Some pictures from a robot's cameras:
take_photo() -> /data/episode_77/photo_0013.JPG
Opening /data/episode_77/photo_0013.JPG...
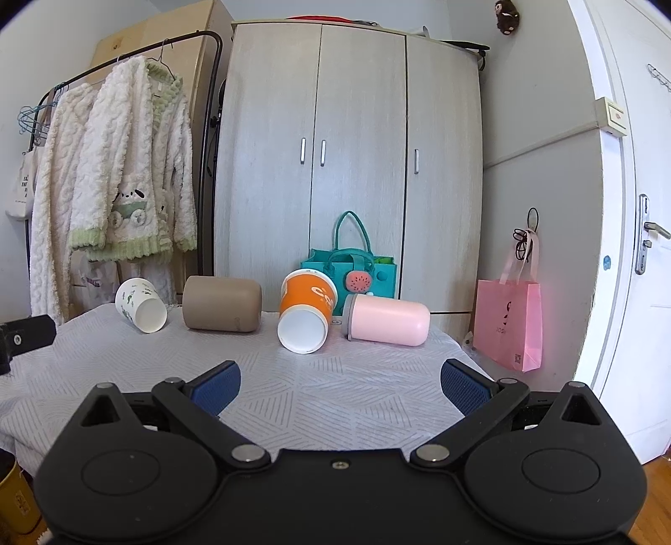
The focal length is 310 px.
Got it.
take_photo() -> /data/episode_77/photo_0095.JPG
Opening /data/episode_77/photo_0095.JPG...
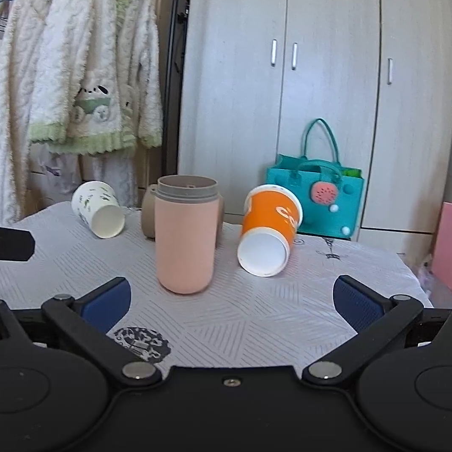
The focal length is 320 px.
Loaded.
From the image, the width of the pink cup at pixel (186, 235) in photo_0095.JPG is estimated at 0.059 m.
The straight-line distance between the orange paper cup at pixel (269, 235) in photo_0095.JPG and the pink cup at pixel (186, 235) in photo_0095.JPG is 0.104 m.
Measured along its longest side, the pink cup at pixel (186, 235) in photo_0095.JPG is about 0.121 m.
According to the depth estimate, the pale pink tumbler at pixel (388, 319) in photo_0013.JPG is 0.404 m from the camera.
